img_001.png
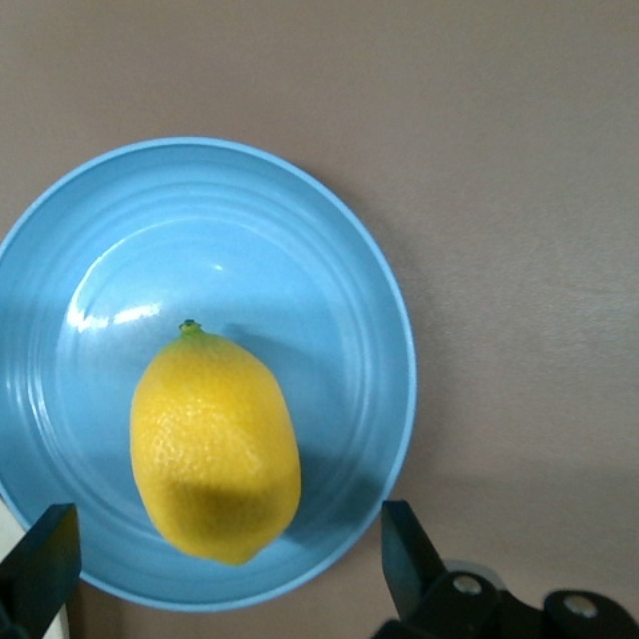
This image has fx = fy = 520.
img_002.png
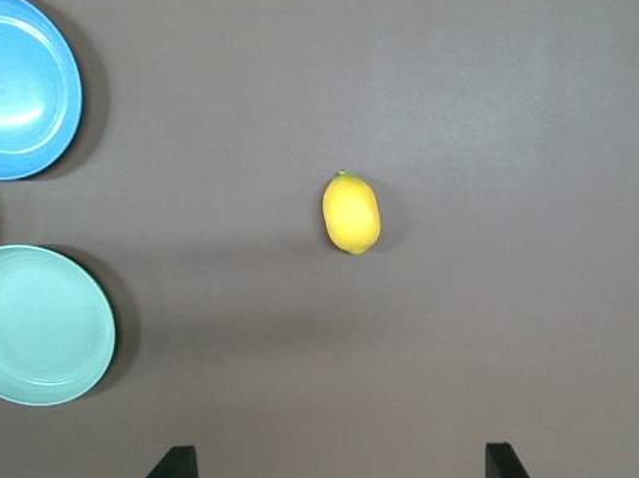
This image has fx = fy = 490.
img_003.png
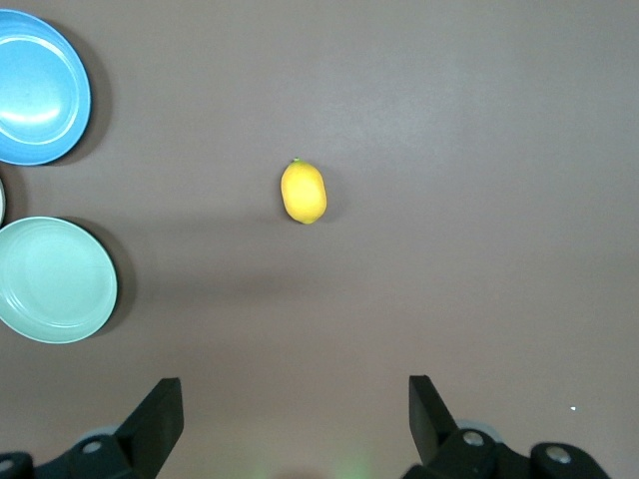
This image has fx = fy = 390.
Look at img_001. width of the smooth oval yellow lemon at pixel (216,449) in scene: 6.0 centimeters
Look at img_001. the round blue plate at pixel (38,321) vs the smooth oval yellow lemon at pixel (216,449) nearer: the smooth oval yellow lemon
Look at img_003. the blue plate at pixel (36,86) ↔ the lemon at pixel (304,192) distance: 40.2 centimeters
